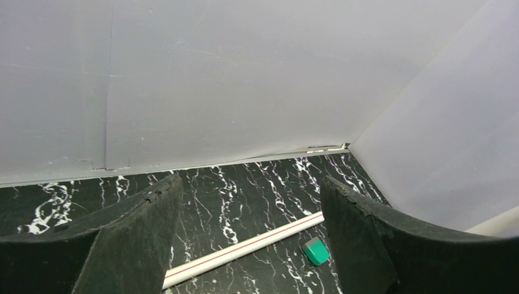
Is the green block @ (316,250) too wide to grasp if the fingers open to 8 cm? Return a boolean. false
How far should the red-striped white rail @ (244,249) move left/right, up/down and forward/back, in the camera's frame, to reach where the green block @ (316,250) is? No need to be exact. right 15 cm, down 2 cm, forward 6 cm
